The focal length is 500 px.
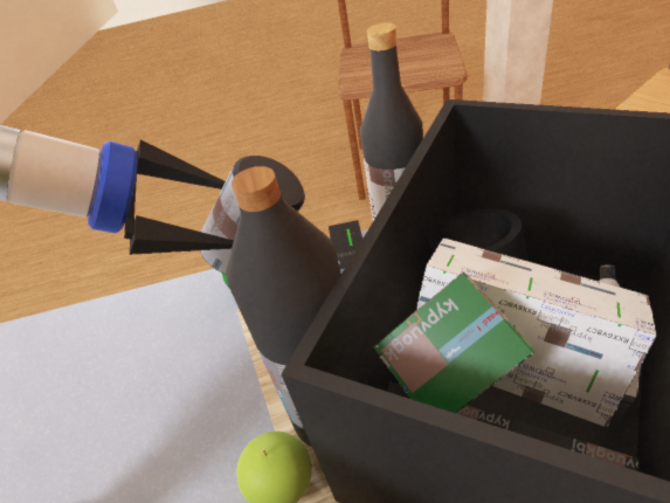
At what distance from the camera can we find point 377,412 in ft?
0.998

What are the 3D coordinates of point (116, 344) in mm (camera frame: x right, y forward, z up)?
(-295, 673, -126)

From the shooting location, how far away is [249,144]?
2.493m

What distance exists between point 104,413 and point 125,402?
2.6cm

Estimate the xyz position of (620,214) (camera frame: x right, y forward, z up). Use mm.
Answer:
(318, 550, 41)

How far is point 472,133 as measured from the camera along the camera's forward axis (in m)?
0.563

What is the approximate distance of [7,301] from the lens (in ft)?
6.277

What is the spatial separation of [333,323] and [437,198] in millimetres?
258

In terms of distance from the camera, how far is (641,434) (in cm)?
45.6

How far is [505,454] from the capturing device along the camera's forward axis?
271 mm

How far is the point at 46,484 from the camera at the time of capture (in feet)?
1.768

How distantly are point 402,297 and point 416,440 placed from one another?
8.52 inches

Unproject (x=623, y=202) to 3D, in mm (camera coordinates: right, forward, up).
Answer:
(315, 539, 53)

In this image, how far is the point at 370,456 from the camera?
0.359 m

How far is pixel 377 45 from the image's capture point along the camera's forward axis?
52.5cm

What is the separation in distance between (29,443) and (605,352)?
0.616 metres

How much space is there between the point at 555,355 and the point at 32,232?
7.878ft
